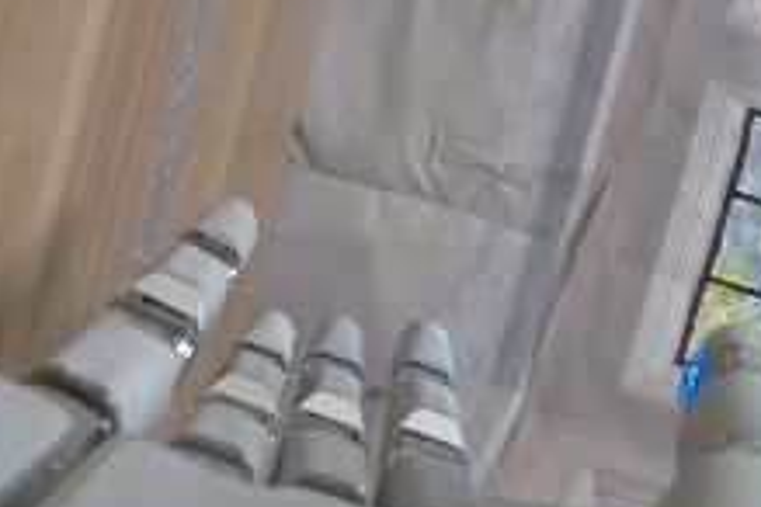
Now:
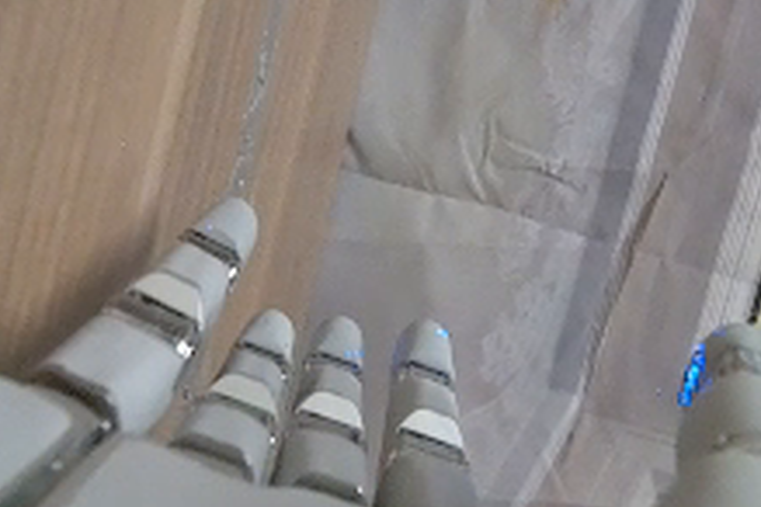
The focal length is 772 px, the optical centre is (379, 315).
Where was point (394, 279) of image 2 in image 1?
[340, 274]
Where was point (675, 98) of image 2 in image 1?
[619, 101]
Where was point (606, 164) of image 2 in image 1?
[550, 164]
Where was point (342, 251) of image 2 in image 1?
[289, 246]
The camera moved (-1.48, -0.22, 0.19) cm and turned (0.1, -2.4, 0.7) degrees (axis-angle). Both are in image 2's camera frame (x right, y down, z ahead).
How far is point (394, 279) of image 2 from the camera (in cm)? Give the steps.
Match in image 1: (340, 274)
Lens distortion: small
Corrected for the turn = (340, 274) rotated by (-0.1, 2.4, -0.7) degrees = (372, 276)
Disparity in x = 372 - 394 = -22 px
Pixels from centre = 372 - 379 = -7 px
Depth = (focal length * move right - pixels from centre * move ahead) / disparity = (772 * (-1.48) - (-7) * 0.19) / (-22) = (-1142.56 - (-1.33)) / (-22) = -1141.23 / (-22) = 51.9 cm
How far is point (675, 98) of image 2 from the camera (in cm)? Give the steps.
Match in image 1: (619, 101)
Lens distortion: small, but non-square pixels can throw off triangulation
Depth by eye ≈ 50.6 cm
